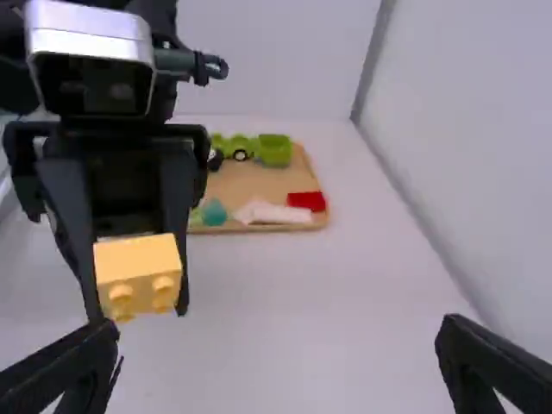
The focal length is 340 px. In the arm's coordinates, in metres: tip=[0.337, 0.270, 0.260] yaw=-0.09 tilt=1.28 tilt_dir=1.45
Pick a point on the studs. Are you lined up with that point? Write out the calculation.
Studs: pixel (165, 285)
Going straight down, the gripper lands: below the picture
Gap right in the picture ≈ -0.042 m
Gap up in the picture ≈ 0.028 m
Picture right, in the arm's axes = (cos(yaw), sin(yaw)) = (cos(-0.09), sin(-0.09)) = (0.996, -0.090)
Picture up, in the arm's axes = (-sin(yaw), cos(yaw)) = (0.090, 0.996)
Move = gap right × picture right + gap up × picture up = -0.042 × (0.996, -0.090) + 0.028 × (0.090, 0.996) = (-0.039, 0.032) m
Goal = tip + move = (0.337, 0.270) + (-0.039, 0.032) = (0.298, 0.302) m
Distance to move = √((-0.039)² + 0.032²) = 0.050 m
Lined up (within 0.02 m)? 0.050 ≥ 0.02, so no
